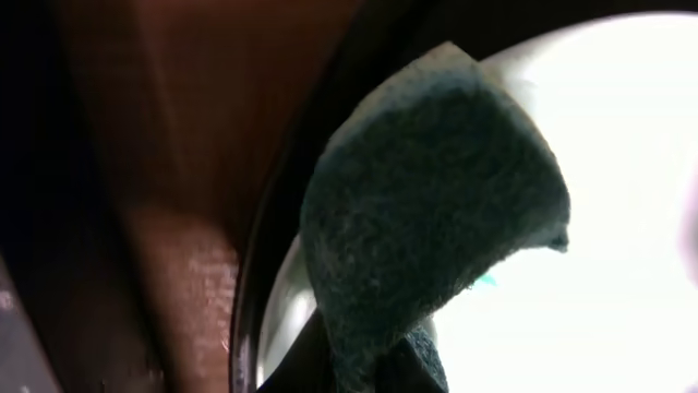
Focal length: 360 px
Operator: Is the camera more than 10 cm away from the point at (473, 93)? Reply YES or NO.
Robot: NO
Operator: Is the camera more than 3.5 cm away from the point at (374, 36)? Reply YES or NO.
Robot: YES
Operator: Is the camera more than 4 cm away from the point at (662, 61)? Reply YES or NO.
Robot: YES
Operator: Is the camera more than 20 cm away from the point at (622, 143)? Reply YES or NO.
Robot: NO
